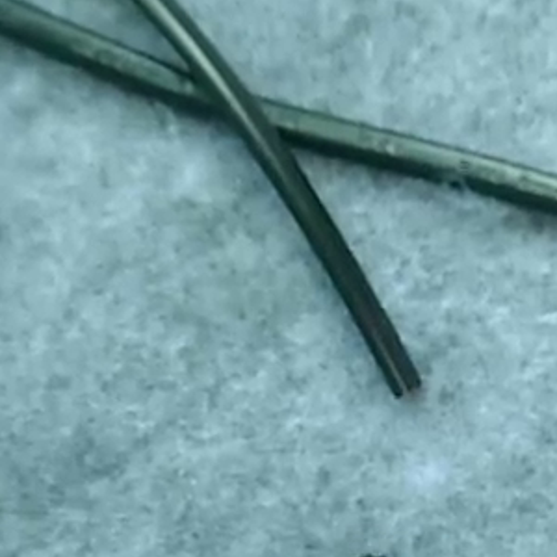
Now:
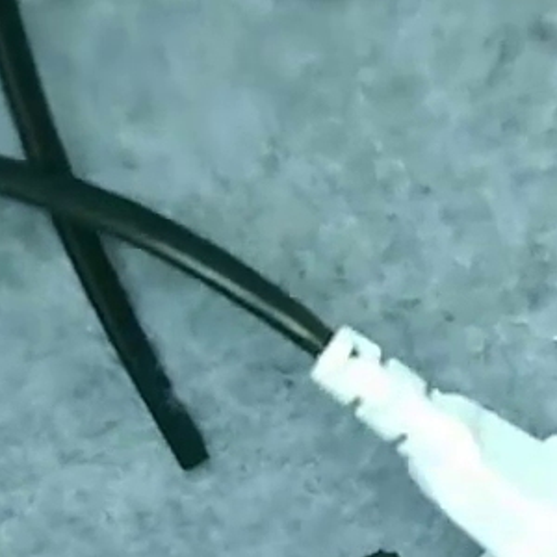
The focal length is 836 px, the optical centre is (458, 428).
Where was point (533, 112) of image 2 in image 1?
out of view
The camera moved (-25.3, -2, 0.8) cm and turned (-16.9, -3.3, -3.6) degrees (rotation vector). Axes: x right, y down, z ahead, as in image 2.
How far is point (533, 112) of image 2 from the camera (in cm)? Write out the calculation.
Same point in image 1: out of view, so can't triangulate
Depth by eye: about 11.0 cm
